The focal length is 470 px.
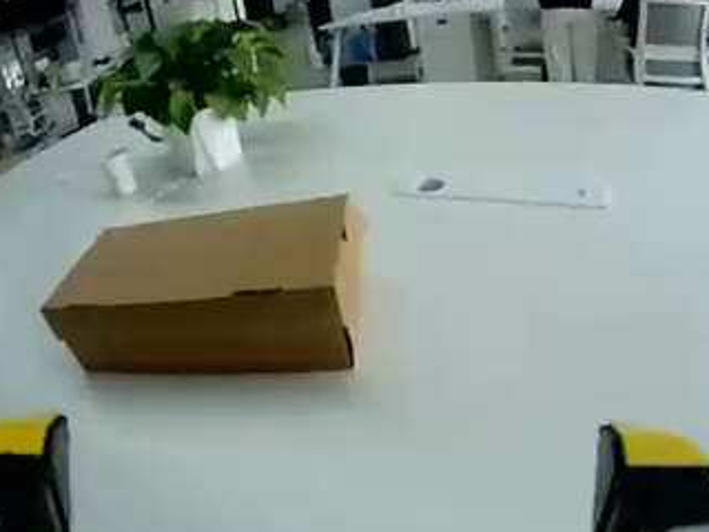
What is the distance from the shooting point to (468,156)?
712 millimetres

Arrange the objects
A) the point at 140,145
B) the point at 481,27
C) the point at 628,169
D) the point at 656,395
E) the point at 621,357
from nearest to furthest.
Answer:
the point at 656,395 → the point at 621,357 → the point at 628,169 → the point at 140,145 → the point at 481,27

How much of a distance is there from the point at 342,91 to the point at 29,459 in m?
1.256

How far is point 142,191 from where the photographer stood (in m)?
0.853

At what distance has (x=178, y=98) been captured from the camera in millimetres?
680

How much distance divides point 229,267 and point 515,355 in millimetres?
252

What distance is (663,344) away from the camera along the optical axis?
0.334 metres

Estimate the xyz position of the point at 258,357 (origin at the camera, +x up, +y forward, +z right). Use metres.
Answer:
(-0.081, 0.395, -0.082)

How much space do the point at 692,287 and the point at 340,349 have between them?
0.347m

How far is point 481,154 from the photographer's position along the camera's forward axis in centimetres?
71.5

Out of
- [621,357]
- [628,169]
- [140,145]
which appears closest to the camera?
[621,357]

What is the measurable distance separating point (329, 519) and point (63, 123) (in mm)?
5493

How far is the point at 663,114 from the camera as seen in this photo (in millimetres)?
730

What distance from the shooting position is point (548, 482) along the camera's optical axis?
270 mm

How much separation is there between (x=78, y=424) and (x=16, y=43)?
6.710 m

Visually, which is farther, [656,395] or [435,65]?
[435,65]

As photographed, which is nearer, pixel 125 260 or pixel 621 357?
pixel 621 357

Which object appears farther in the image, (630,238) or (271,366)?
(630,238)

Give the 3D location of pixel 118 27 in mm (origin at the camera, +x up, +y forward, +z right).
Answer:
(3168, 5136, -3207)

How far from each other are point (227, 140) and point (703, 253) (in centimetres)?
81.1

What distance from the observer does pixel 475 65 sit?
301.5 centimetres

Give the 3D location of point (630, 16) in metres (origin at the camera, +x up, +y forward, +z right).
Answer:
(1.341, 2.023, 1.593)

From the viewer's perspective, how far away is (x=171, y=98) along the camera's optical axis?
2.214 feet
